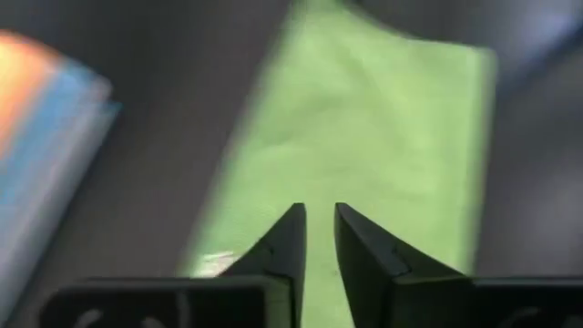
Distance from the claw tips to the orange towel at x=29, y=60 is estimated at 19.9 cm.
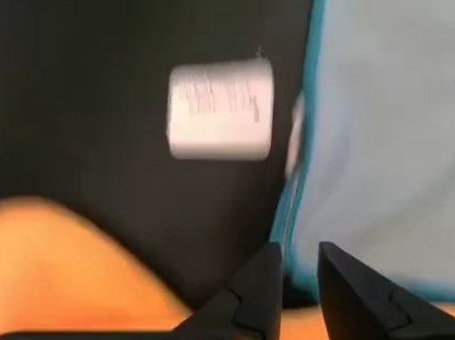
Distance from the claw tips to the white label at x=220, y=92 is estimated at 9.8 cm.
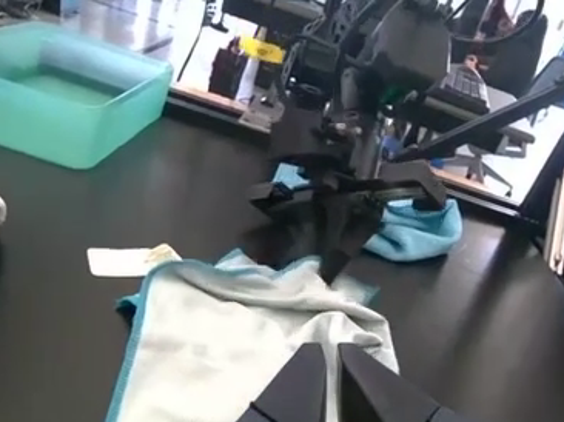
Distance from the claw tips to the towel at x=228, y=314 is estimated at 26.0 cm.
